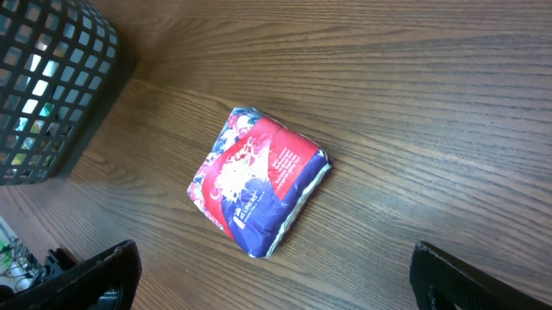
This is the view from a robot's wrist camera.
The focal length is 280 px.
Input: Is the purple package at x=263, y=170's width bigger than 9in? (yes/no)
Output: No
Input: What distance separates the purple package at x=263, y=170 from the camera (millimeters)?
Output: 284mm
